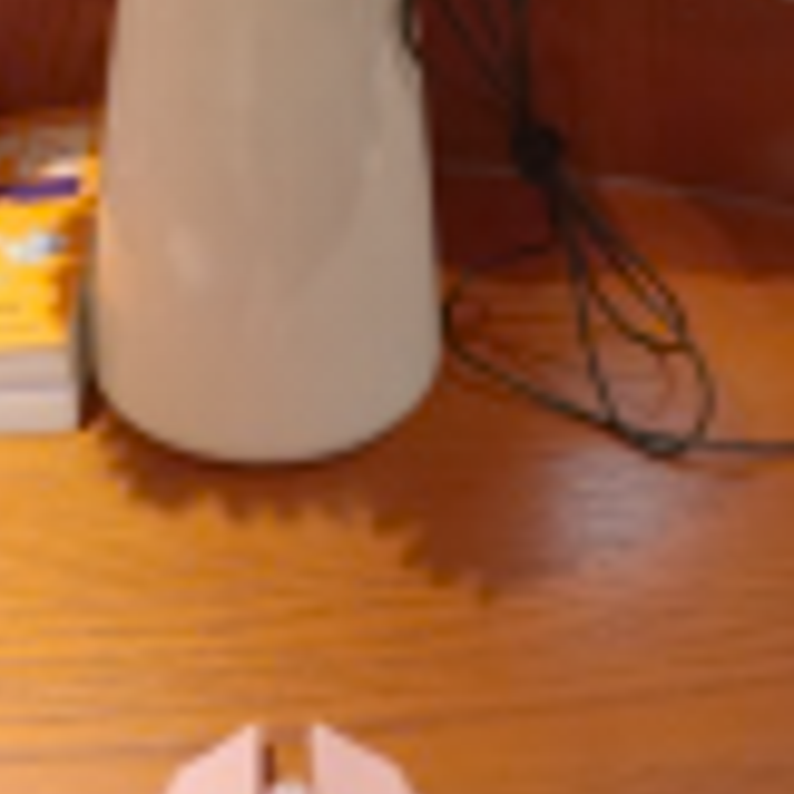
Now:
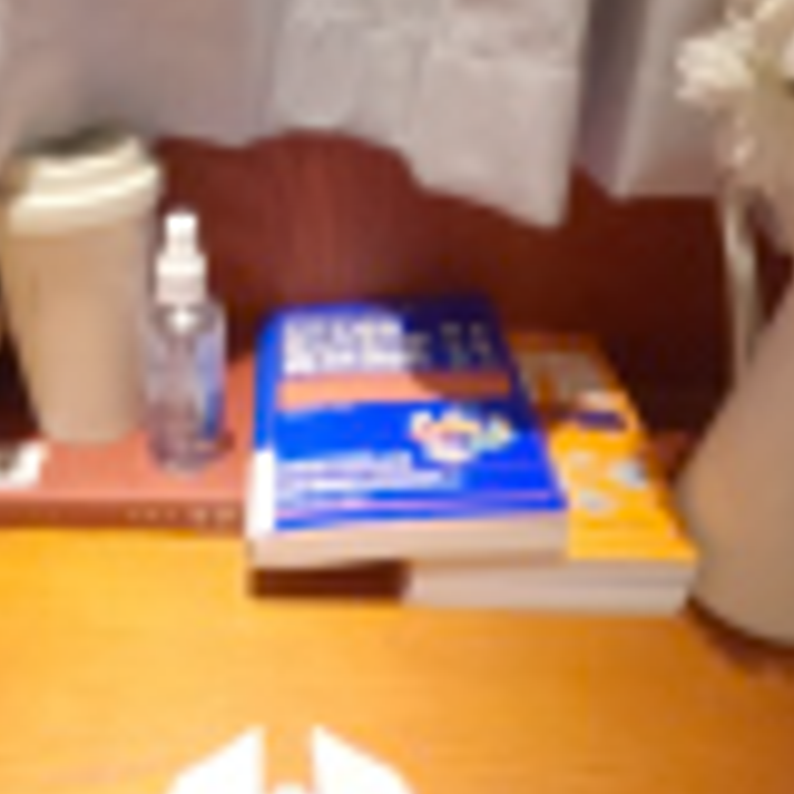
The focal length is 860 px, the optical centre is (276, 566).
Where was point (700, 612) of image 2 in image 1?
[114, 421]
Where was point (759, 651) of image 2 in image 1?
[195, 471]
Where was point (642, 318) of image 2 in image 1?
hidden
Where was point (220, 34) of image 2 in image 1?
out of view
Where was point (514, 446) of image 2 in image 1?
out of view
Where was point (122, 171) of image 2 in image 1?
out of view
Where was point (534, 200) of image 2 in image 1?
out of view
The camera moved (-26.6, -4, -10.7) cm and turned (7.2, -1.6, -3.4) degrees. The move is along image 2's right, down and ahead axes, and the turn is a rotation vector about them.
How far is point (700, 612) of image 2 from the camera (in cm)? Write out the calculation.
In image 1: (114, 421)
Lens distortion: too large to triangulate
Estimated depth ≈ 41.2 cm
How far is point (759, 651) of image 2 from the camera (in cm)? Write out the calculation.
In image 1: (195, 471)
Lens distortion: too large to triangulate
Estimated depth ≈ 39.2 cm
